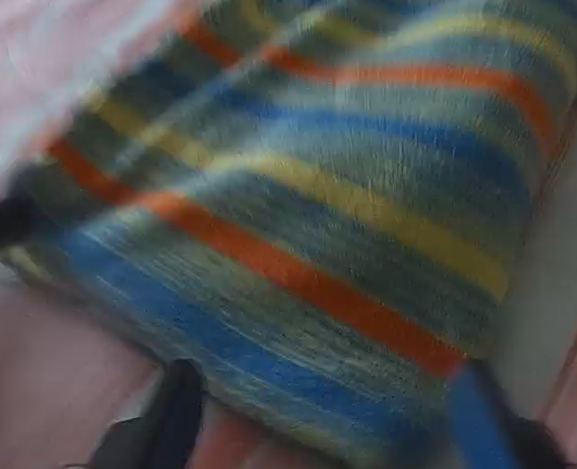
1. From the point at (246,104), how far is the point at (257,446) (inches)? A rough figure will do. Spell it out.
Five inches.
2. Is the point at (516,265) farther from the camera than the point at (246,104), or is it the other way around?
The point at (246,104).
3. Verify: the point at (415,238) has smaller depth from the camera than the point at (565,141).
Yes.
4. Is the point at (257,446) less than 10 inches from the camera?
Yes.
